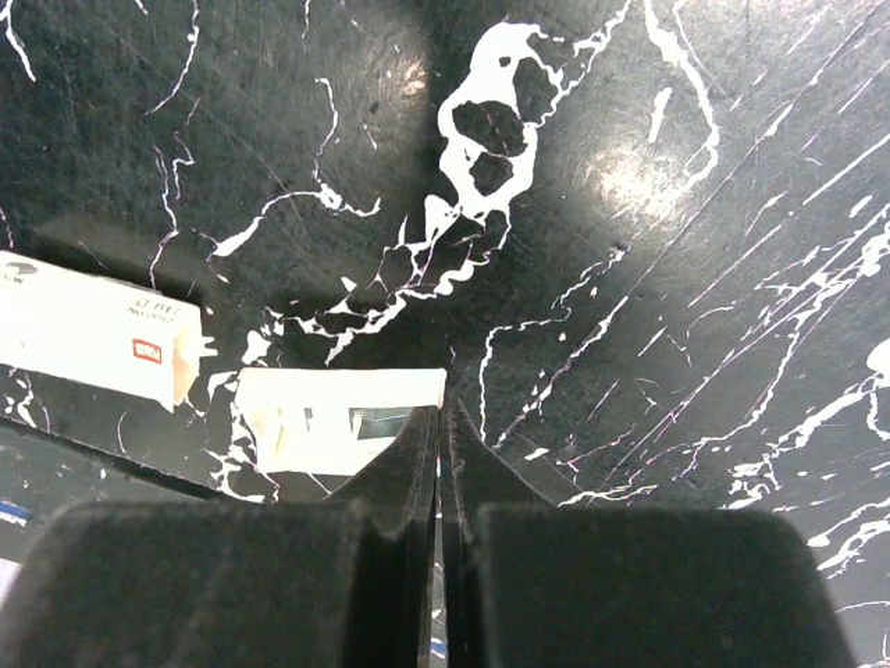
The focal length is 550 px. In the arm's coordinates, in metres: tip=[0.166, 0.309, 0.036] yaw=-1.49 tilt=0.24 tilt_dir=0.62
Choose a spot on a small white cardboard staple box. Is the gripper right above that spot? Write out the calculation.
Small white cardboard staple box: at (93, 330)
Where the gripper would land: (449, 362)
Offset right in the picture ≈ -0.096 m
Offset up in the picture ≈ 0.018 m
Picture right, in the arm's axes = (cos(yaw), sin(yaw)) = (cos(-1.49), sin(-1.49)) = (0.081, -0.997)
Picture up, in the arm's axes = (-sin(yaw), cos(yaw)) = (0.997, 0.081)
Move = offset right × picture right + offset up × picture up = -0.096 × (0.081, -0.997) + 0.018 × (0.997, 0.081) = (0.010, 0.097) m
Target = tip + move = (0.166, 0.309) + (0.010, 0.097) = (0.176, 0.406) m
Length of the move = √(0.010² + 0.097²) = 0.098 m
Lined up (within 0.02 m)? 0.098 ≥ 0.02, so no
